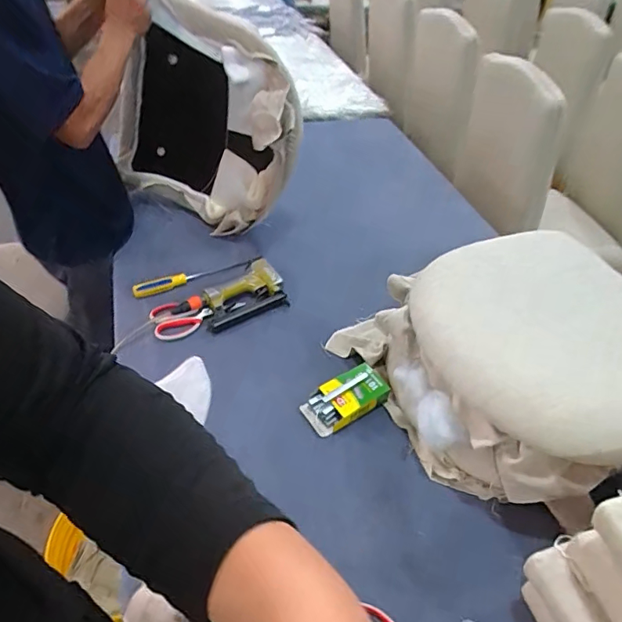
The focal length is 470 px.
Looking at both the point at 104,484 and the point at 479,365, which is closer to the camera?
the point at 104,484

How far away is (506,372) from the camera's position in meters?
0.665

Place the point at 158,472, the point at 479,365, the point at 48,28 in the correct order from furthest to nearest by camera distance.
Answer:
the point at 48,28 > the point at 479,365 > the point at 158,472

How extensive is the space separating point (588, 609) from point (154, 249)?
1054 mm

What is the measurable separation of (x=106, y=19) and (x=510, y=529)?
1199mm

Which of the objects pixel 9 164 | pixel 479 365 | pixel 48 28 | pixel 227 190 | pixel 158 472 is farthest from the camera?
pixel 227 190

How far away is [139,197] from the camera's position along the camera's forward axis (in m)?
1.237

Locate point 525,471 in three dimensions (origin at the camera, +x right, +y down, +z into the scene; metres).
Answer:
(0.303, 0.227, 0.658)

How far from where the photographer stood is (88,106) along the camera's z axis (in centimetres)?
83.7

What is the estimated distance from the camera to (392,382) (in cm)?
85.0

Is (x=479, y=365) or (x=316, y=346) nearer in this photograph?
(x=479, y=365)

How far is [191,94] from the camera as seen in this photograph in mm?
1110

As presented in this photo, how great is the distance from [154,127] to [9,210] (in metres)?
0.419

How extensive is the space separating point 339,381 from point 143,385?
1.807 ft

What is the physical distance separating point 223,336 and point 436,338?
0.440m

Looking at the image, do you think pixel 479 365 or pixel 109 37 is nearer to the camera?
pixel 479 365

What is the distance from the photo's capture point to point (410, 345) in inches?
31.58

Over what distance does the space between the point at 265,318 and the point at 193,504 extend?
724 millimetres

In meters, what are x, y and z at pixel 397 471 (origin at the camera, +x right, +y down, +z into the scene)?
(0.142, 0.263, 0.762)

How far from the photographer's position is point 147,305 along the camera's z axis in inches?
39.05

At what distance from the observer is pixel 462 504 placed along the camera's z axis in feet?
2.409

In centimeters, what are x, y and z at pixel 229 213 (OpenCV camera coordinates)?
(-21.0, -25.0, 119.6)

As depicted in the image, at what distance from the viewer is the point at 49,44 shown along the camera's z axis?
2.642 ft
